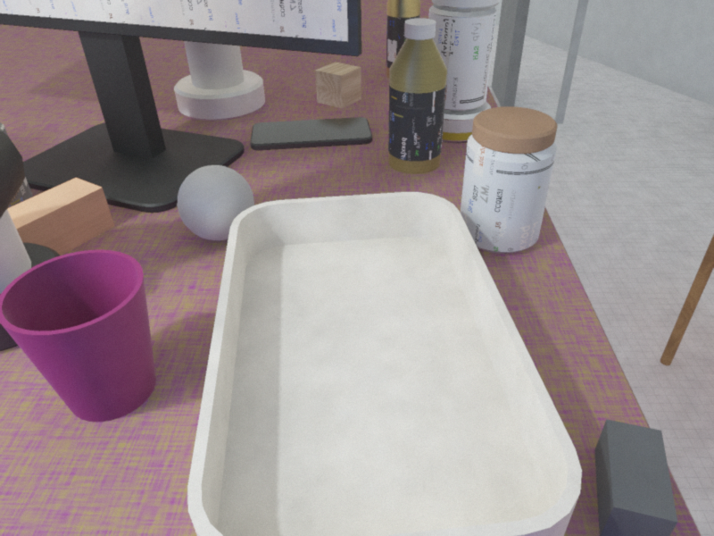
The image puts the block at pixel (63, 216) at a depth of 48.2 centimeters.
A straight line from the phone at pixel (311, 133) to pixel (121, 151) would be 22.1 centimeters long.
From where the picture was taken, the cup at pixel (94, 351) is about 30.2 centimeters away.
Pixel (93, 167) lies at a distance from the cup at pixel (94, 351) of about 37.8 centimeters.
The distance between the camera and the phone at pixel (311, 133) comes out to 68.1 centimeters.
